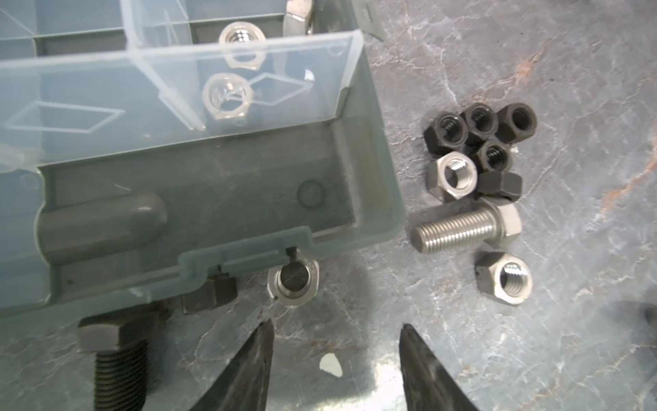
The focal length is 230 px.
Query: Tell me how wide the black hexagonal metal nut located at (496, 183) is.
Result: 0.013m
